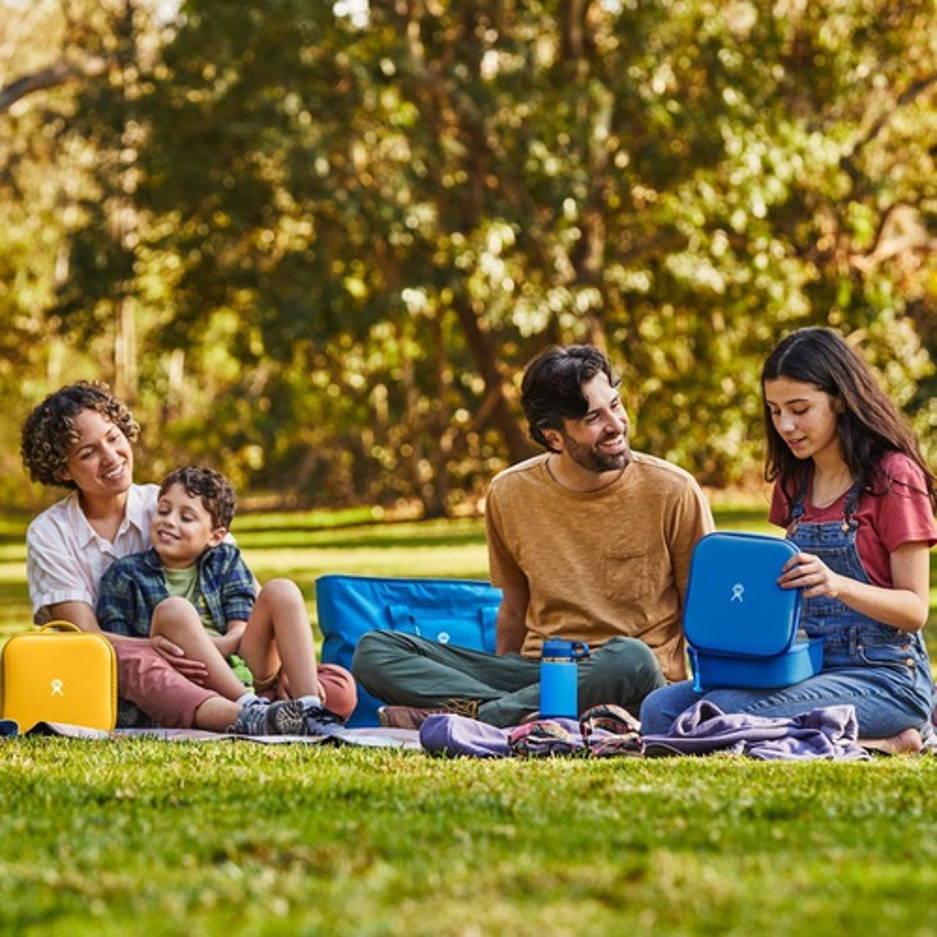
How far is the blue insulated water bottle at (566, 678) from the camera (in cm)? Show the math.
Opposite edges: (567, 640), (557, 718)
Actual size ≈ 23.8 cm
Size in the image = √((567 - 557)² + (718 - 640)²) = 79 px
Focal length ≈ 1940 px
Distance = focal length · actual size / size in the image = 1940 · 23.8 / 79 = 584.5 cm
